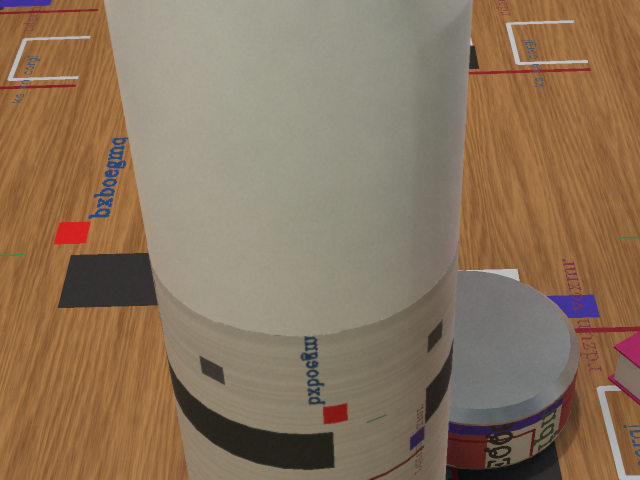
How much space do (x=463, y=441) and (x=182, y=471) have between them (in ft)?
0.367

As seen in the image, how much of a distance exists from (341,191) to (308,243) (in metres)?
0.016

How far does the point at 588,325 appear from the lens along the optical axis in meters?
0.503

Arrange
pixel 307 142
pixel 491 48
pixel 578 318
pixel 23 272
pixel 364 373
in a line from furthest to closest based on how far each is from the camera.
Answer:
pixel 491 48, pixel 23 272, pixel 578 318, pixel 364 373, pixel 307 142

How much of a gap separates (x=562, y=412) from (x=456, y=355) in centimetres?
4.7

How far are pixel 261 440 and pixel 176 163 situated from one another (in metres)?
0.093

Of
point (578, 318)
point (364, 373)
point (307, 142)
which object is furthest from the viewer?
point (578, 318)

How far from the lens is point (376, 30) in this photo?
0.239m

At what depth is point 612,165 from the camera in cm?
59.0

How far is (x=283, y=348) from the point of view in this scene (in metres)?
0.291

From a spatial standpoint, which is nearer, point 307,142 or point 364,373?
point 307,142

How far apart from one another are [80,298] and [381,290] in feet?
0.904

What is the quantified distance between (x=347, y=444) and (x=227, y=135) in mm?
109

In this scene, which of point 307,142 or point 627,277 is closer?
point 307,142

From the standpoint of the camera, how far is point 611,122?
2.033ft

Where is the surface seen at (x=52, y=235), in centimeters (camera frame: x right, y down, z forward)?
(-13.3, -0.2, 56.3)

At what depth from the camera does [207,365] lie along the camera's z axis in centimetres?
30.7

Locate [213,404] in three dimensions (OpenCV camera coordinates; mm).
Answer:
(-30, 46, 317)

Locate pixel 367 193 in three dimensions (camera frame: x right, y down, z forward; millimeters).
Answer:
(11, -11, 262)

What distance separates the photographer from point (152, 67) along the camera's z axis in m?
0.249

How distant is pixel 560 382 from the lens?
0.433 m

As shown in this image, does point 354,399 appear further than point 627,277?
No

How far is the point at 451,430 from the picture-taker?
1.401 ft
